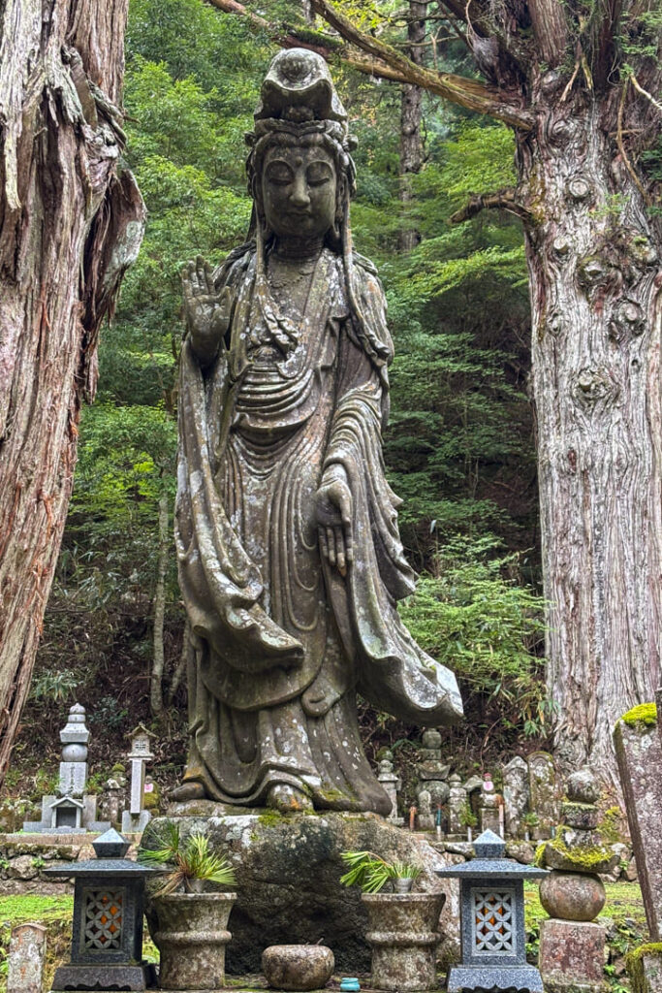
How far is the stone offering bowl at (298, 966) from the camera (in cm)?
422.7
